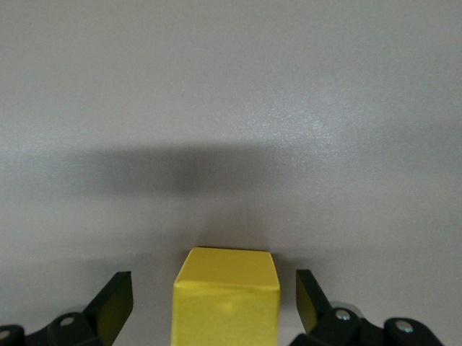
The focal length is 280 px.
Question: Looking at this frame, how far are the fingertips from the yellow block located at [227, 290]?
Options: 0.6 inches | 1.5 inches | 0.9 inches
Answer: 1.5 inches

